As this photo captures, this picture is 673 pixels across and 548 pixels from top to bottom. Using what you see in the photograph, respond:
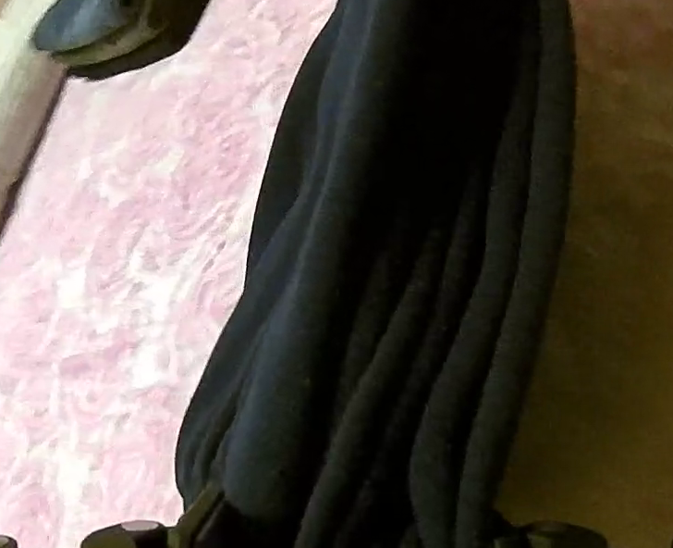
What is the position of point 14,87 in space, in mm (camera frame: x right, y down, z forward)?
(-449, -268, 866)

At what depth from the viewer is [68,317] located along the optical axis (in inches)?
21.14

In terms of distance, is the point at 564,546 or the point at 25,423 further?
the point at 25,423

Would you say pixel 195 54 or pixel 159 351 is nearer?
pixel 159 351

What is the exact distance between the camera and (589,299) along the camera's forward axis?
21.4 cm

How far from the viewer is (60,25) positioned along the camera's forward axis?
74.7 cm

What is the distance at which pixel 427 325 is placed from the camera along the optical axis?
124 millimetres

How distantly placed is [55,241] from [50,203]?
8.9 centimetres

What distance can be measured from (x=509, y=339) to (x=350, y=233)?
34 millimetres

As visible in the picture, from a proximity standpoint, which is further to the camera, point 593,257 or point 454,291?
point 593,257

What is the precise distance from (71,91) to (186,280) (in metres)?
0.588

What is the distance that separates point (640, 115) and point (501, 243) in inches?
5.77

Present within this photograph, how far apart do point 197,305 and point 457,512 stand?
314mm

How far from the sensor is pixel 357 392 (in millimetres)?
122

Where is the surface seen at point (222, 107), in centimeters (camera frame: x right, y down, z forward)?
(-8.8, -12.9, 51.8)

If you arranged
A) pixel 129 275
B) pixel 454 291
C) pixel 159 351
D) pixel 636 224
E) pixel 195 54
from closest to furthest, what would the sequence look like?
pixel 454 291
pixel 636 224
pixel 159 351
pixel 129 275
pixel 195 54

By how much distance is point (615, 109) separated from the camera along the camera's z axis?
24.2cm

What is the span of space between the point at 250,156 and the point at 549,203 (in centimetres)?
34.9

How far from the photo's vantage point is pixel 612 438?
0.188 metres

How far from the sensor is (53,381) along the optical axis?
1.660ft

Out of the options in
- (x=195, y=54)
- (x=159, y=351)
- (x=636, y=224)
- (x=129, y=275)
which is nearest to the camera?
(x=636, y=224)

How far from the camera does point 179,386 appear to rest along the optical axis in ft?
1.255

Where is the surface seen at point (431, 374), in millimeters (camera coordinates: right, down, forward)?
(17, 18, 123)
